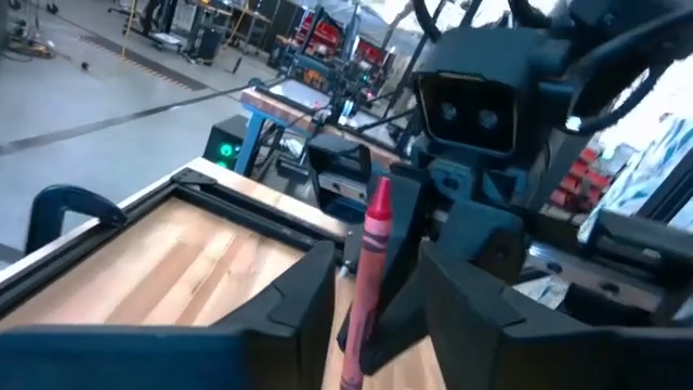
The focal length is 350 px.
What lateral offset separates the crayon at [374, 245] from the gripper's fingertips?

0.002 m left

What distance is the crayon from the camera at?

0.112 m

